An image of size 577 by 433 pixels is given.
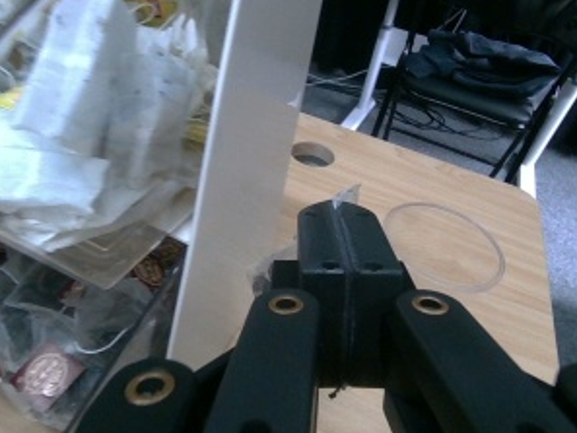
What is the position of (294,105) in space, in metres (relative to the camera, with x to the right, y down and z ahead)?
(0.003, -0.054, 0.207)

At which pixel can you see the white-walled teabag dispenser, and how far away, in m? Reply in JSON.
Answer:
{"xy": [243, 169], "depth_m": 0.177}

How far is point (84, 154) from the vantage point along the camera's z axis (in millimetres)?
113

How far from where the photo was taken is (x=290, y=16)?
161 millimetres

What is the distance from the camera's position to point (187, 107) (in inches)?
5.37

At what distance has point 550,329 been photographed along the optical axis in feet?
1.07

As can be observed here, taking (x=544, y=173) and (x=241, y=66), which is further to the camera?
(x=544, y=173)

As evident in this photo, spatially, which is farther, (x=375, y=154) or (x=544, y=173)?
(x=544, y=173)

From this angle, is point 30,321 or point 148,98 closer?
point 148,98

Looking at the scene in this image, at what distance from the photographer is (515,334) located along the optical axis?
317mm

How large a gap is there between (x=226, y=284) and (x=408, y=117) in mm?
1902

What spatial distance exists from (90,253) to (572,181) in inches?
82.74

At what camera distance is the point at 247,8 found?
0.421ft

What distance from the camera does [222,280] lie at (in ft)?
0.68

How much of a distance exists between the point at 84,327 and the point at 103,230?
65mm

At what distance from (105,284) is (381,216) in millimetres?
305

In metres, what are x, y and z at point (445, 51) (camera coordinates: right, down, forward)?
(0.453, -0.475, 1.211)

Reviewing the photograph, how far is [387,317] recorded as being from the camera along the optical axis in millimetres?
78
